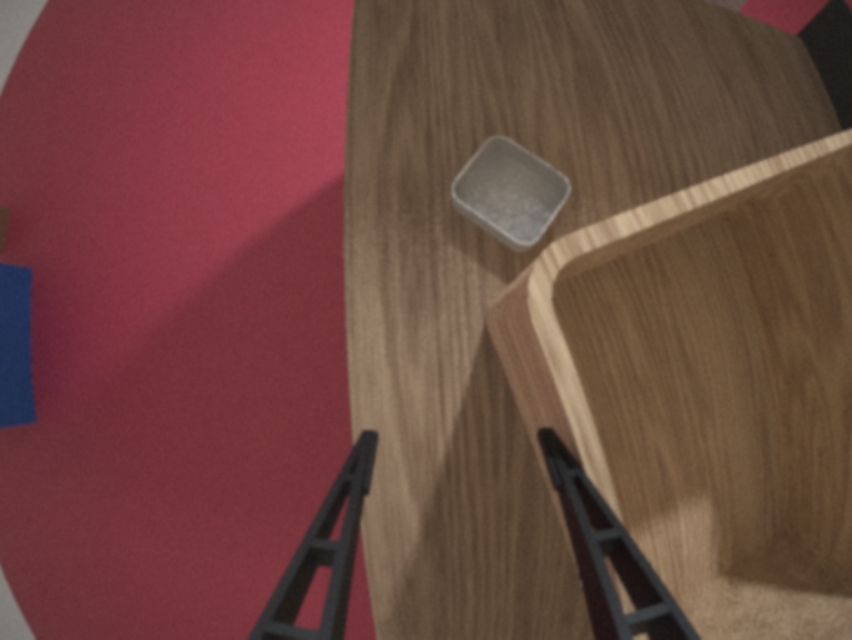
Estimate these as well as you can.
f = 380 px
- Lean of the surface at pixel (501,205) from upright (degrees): 90
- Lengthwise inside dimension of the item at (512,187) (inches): 3.2
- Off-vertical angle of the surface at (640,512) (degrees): 90
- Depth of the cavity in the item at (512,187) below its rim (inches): 1.0
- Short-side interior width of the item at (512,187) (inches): 2.8
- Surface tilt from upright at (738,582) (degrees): 0
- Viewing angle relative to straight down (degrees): 6
